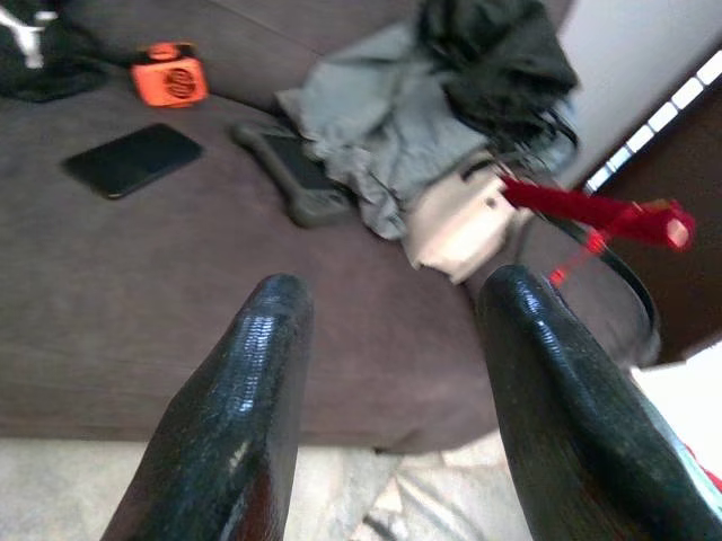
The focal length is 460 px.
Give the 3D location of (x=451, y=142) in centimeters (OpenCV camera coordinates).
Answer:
(13.8, -20.5, 72.3)

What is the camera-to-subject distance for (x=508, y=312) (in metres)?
0.087

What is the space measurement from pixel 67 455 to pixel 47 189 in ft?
1.535

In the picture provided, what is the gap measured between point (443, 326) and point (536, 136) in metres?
0.342

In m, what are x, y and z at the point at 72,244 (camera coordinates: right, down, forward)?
(-0.306, -0.028, 0.471)

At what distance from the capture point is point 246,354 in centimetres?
6.8

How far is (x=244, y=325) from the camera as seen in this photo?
2.96 inches

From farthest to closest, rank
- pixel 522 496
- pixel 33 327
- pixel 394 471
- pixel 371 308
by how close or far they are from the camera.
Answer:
pixel 394 471 → pixel 371 308 → pixel 33 327 → pixel 522 496

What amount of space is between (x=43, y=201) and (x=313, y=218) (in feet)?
1.007

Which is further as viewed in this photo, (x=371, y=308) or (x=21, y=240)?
(x=371, y=308)

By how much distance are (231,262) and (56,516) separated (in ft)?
1.609

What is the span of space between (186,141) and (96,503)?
0.572 meters

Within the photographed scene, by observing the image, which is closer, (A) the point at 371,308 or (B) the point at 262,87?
(A) the point at 371,308

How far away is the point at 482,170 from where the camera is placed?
0.685 m

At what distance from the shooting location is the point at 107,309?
1.535ft

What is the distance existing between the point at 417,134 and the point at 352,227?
0.192 m

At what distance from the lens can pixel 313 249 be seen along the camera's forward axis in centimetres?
62.4

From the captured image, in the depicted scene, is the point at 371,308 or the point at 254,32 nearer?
the point at 371,308

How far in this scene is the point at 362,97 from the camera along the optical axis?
0.785m

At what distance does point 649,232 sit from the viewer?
1.539ft

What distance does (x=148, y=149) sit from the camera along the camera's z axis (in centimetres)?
59.0

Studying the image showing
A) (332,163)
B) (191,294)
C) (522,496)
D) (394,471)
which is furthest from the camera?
(394,471)

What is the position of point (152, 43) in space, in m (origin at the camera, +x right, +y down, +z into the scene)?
(-0.331, -0.355, 0.702)
